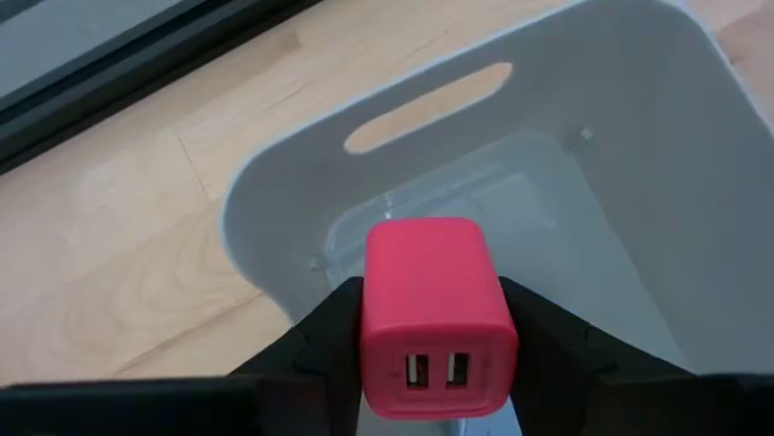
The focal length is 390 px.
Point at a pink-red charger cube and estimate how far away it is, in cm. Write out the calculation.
Position in the image: (438, 321)
Endpoints: (360, 319), (512, 319)
Apparent size = 512 - 360 = 152 px
Physical size ≈ 3.0 cm
Depth = focal length · physical size / apparent size = 390 · 3.0 / 152 = 7.7 cm
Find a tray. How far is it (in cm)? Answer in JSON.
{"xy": [629, 158], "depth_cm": 14.1}
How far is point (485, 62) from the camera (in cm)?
10.7
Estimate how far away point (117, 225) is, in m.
0.179
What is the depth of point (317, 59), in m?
0.186
